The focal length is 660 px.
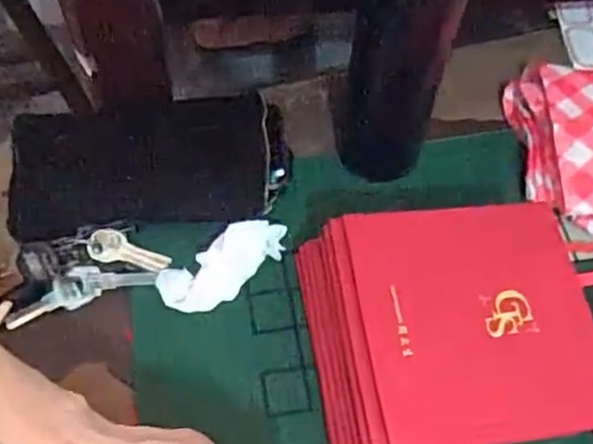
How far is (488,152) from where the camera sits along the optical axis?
1.722ft

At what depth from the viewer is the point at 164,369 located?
0.44 metres

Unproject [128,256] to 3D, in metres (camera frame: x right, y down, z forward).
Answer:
(-0.118, 0.024, 0.460)

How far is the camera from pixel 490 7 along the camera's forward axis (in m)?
0.50

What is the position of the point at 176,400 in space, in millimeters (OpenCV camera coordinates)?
(-80, 118, 436)

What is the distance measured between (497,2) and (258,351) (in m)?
0.31

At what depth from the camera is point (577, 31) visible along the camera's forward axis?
0.61 m

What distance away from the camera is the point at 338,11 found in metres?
0.45

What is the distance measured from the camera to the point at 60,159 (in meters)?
0.57

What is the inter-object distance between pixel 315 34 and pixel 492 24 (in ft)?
0.52

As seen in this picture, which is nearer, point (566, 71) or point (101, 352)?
point (101, 352)

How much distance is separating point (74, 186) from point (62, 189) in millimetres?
12

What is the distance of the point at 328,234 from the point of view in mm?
411

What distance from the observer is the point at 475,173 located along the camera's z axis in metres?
0.52

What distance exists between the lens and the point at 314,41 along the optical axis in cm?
46.9

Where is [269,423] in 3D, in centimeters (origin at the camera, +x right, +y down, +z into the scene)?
(-1.8, 13.1, 43.3)

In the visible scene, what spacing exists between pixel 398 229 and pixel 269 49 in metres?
0.17

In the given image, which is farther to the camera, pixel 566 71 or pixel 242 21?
pixel 566 71

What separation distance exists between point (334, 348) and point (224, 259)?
0.10 meters

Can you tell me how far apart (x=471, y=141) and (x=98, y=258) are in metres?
0.30
